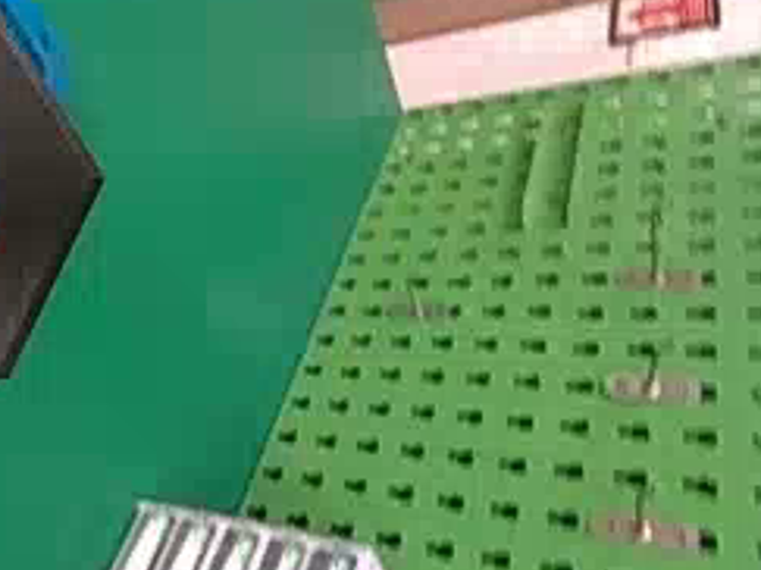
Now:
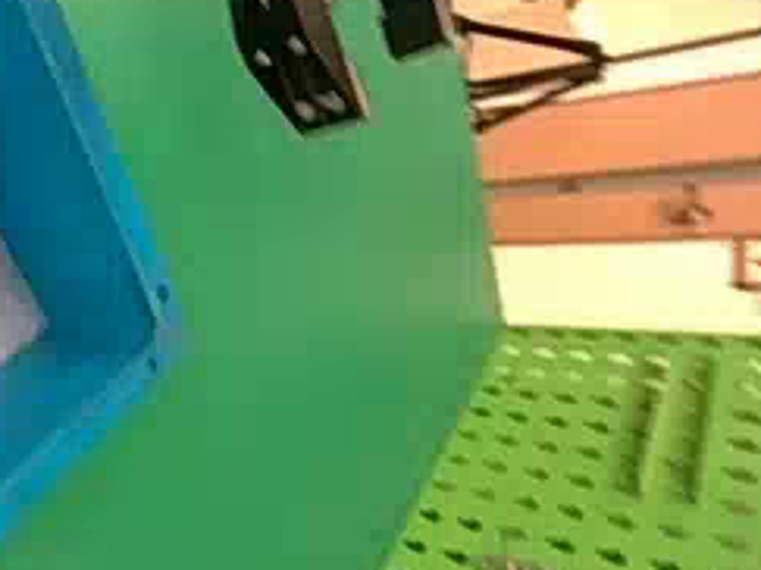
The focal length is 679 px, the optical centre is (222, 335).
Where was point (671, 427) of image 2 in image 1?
[548, 167]
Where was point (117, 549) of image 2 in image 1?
[60, 312]
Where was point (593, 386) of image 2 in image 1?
[481, 148]
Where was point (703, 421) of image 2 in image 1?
[574, 157]
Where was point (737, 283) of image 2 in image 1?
[611, 38]
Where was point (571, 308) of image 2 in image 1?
[465, 89]
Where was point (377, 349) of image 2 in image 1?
[275, 133]
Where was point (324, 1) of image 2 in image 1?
out of view
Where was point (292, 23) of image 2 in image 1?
out of view
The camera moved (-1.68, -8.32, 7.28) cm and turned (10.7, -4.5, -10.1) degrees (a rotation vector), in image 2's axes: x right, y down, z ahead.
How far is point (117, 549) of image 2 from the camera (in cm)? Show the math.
Same point in image 1: (60, 312)
Lens distortion: small
With the camera's turn undone = (60, 312) rotated by (-10.7, 4.5, 10.1) degrees = (110, 415)
Parallax in y = 415 − 549 = -134 px
Pixels from centre = 415 − 335 = 80 px
Depth = (focal length × move down − pixels from centre × move ahead) ÷ parallax = (679 × (-8.32) − 80 × 7.28) ÷ (-134) = (-5649.28 − 582.4) ÷ (-134) = -6231.68 ÷ (-134) = 46.5 cm
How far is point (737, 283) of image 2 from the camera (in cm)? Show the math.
Same point in image 1: (611, 38)
Lens distortion: too large to triangulate
Depth by eye ≈ 114.7 cm
